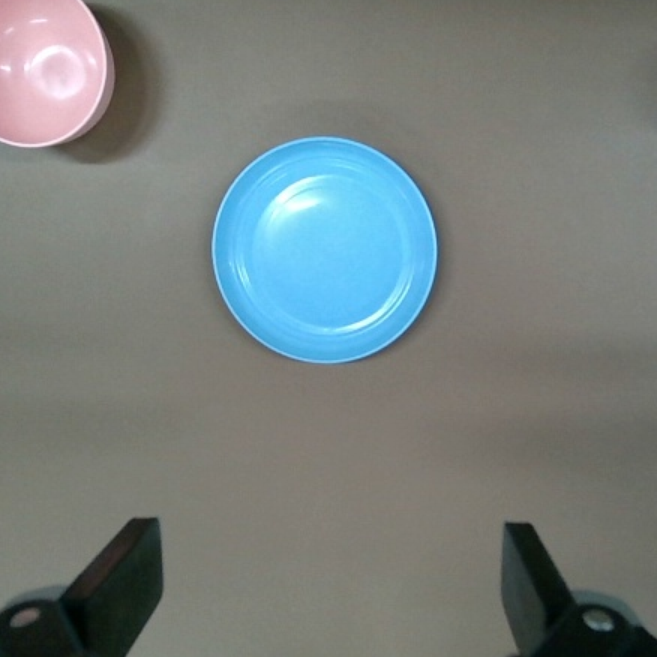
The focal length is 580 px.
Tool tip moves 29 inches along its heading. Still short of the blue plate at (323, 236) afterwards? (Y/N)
N
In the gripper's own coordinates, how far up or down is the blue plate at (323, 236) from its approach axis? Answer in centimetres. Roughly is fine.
up: 10 centimetres
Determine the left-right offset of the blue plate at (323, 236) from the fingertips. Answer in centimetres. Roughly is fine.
left: 3 centimetres
